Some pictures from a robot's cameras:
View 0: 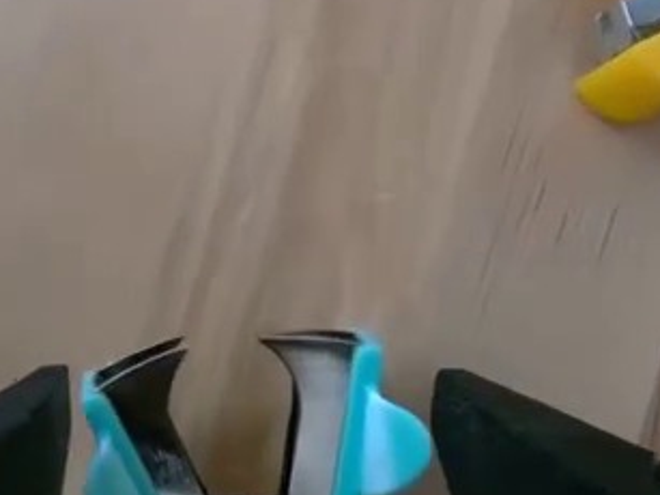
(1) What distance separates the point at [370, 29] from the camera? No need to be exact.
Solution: The camera is 5 in from the point at [370, 29].
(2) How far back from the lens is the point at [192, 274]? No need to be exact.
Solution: Its depth is about 5 in.
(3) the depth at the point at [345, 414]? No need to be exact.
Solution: It's about 4 in away.
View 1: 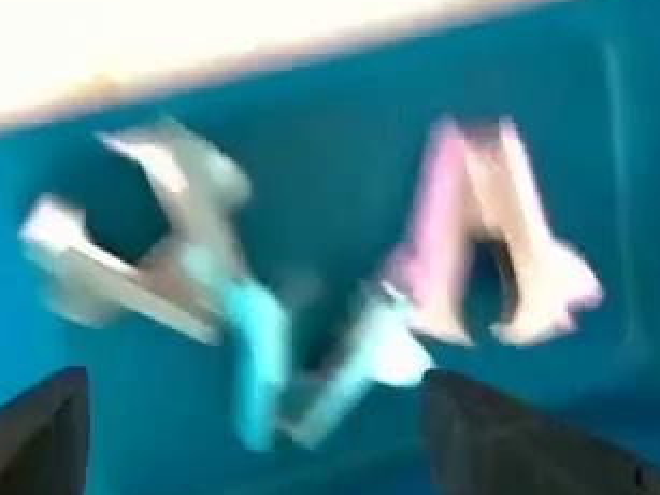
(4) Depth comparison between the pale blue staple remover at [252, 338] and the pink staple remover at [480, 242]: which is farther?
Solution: The pink staple remover.
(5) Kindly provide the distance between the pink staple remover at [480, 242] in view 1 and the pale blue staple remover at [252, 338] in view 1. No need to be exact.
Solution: Close to 3 in.
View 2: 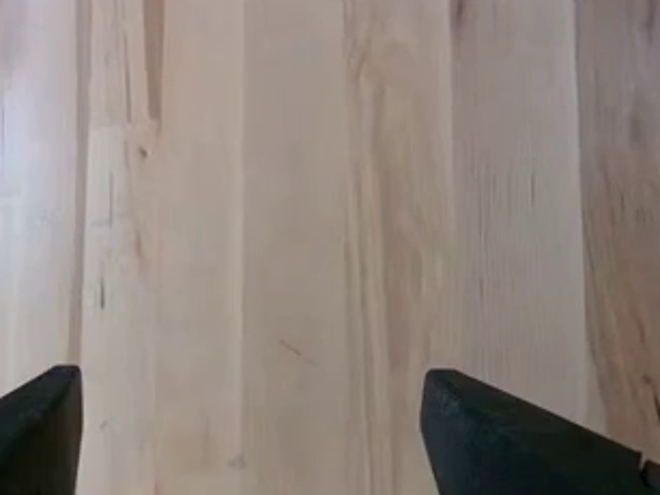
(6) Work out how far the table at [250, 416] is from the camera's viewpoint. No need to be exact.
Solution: Roughly 12 in from the viewpoint.
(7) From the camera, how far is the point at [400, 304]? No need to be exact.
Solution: It's 11 in away.
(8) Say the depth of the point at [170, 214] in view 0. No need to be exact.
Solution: Estimated at 5 in.
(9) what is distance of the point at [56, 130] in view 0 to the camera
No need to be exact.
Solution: Roughly 4 in.
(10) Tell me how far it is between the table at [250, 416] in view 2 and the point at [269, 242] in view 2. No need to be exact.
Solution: Close to 3 in.
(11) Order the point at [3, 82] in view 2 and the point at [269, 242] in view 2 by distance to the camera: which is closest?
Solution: The point at [269, 242] in view 2, by the look of it.
